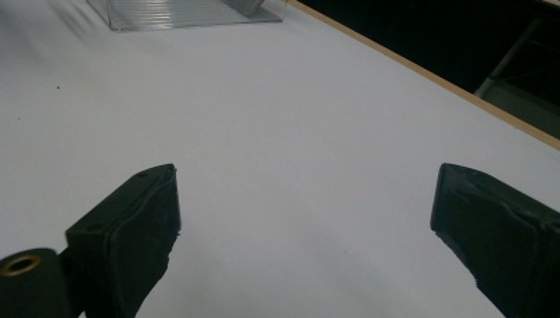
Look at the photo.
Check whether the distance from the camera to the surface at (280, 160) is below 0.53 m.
Yes
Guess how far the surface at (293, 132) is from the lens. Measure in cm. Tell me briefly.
In this image, the depth of the surface at (293, 132) is roughly 26.0 cm.
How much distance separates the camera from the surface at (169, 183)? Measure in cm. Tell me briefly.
The surface at (169, 183) is at a depth of 8.4 cm.
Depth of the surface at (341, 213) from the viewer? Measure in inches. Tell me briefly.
The depth of the surface at (341, 213) is 8.1 in.
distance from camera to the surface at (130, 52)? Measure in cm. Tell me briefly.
The z-distance from the camera to the surface at (130, 52) is 29.6 cm.
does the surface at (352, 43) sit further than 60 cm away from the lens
No
